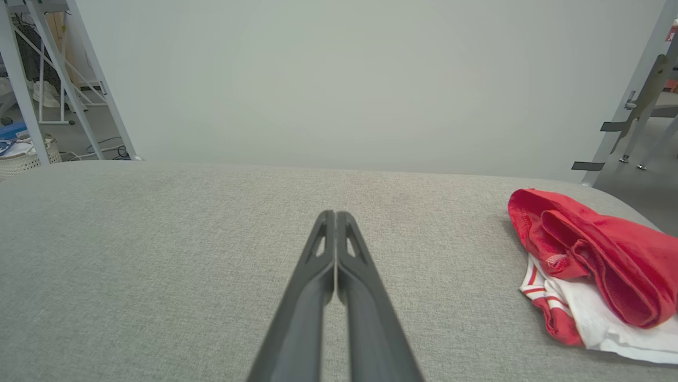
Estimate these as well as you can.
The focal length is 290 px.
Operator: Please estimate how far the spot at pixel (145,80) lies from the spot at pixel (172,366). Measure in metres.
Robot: 0.723
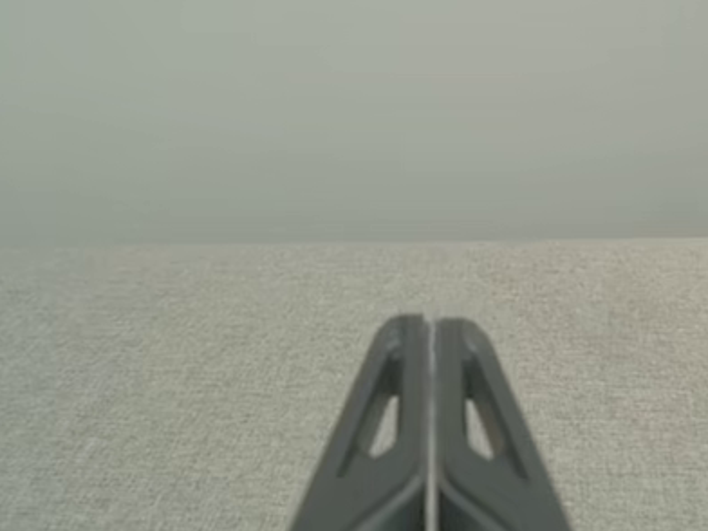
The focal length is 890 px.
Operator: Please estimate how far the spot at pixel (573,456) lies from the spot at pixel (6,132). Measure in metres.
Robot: 0.640
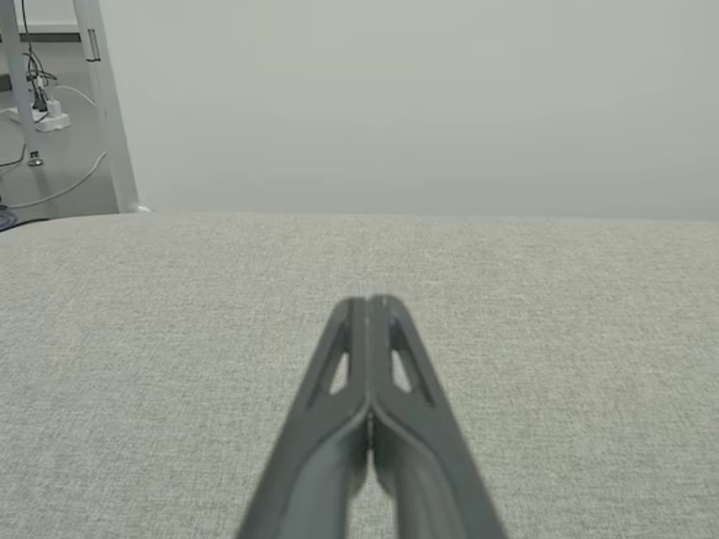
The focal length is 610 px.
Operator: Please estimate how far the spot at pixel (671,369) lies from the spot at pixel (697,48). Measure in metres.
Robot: 0.467
